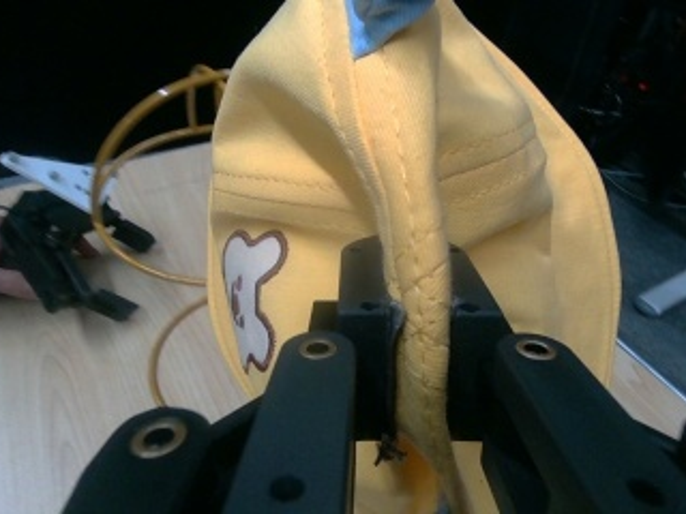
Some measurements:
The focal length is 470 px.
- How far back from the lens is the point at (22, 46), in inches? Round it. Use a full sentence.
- The point at (22, 46) has a depth from the camera of 40 in.
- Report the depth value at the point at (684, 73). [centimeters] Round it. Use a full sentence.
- The z-distance from the camera to the point at (684, 73) is 147 cm.
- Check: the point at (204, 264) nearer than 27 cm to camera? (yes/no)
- No
